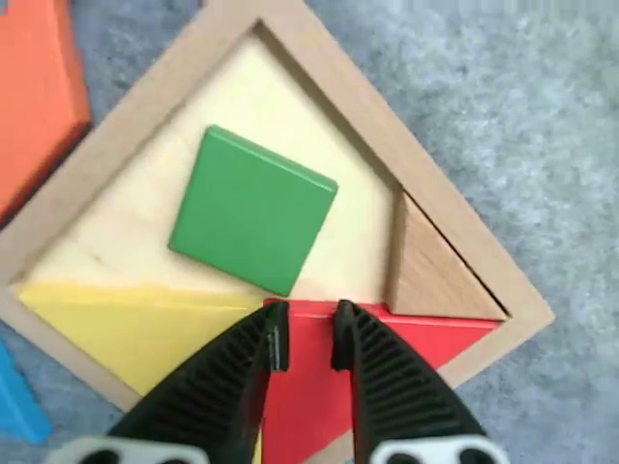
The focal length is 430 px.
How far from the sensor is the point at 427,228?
11.5 centimetres

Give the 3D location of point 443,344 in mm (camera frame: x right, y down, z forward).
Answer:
(35, 32, 125)

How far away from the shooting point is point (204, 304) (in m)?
0.124

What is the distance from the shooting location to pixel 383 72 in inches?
4.33

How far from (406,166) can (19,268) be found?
106 millimetres

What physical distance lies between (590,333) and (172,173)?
13.3 centimetres

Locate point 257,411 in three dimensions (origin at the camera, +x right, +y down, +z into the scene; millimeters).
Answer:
(-14, 40, 97)

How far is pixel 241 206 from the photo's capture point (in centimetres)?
11.1

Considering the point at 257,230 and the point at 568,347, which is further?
the point at 568,347

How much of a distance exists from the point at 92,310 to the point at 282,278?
54mm

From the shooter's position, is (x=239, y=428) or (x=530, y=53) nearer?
(x=239, y=428)

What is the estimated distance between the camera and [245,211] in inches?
4.41

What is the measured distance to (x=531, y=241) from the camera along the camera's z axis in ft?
0.414

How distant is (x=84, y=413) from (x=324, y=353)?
0.086 metres

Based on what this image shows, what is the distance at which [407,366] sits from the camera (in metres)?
0.094

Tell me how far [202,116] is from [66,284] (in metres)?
0.063

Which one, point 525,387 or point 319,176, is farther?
point 525,387

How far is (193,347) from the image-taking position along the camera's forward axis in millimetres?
128

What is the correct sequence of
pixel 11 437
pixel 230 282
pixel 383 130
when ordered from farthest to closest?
pixel 11 437, pixel 230 282, pixel 383 130

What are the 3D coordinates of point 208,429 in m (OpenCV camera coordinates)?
(-0.020, 0.035, 0.079)

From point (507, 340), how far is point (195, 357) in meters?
0.087

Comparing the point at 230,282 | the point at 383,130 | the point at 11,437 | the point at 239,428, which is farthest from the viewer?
the point at 11,437

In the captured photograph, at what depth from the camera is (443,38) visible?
108 millimetres
